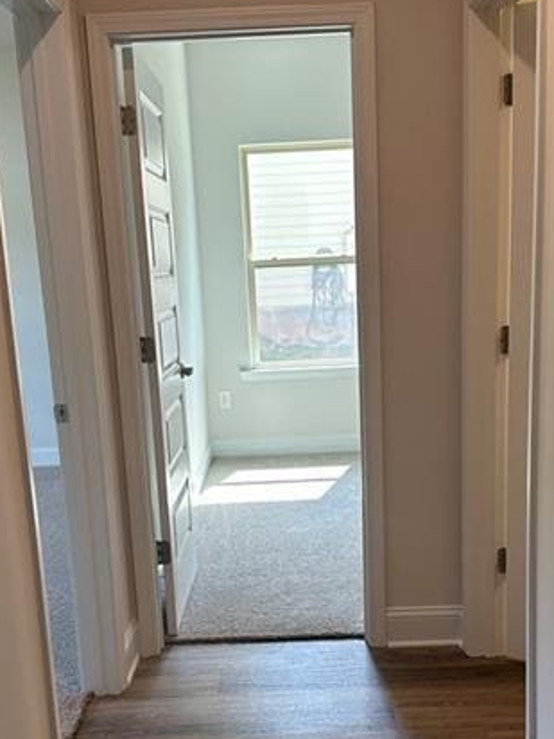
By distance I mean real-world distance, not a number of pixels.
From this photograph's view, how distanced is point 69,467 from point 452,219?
139 centimetres

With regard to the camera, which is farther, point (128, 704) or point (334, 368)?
point (334, 368)

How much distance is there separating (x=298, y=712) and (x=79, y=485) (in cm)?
95

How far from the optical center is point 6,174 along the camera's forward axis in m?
5.65

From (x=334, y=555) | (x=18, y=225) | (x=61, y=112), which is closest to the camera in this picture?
(x=61, y=112)

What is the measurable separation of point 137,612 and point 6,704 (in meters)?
1.28

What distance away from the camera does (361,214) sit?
111 inches

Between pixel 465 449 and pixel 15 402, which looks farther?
pixel 465 449

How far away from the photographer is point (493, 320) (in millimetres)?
2789

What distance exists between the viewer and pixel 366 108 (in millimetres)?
2796

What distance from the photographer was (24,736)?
1.83 meters

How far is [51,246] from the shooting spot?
8.61 feet

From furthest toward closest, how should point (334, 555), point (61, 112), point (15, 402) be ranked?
1. point (334, 555)
2. point (61, 112)
3. point (15, 402)

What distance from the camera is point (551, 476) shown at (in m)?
1.94

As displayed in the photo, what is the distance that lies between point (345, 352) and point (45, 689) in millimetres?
4571

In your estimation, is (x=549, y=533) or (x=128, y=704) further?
(x=128, y=704)

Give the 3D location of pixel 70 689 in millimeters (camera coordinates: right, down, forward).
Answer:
(-674, 1042, 2818)

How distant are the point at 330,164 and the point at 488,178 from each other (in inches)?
141

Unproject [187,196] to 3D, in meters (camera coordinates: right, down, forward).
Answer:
(-0.56, -1.06, 5.82)

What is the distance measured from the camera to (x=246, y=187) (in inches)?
246

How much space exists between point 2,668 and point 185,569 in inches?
70.0

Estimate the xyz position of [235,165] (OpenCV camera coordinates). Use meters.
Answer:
(-0.27, -1.34, 6.23)

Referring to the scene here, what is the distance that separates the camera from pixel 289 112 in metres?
6.18
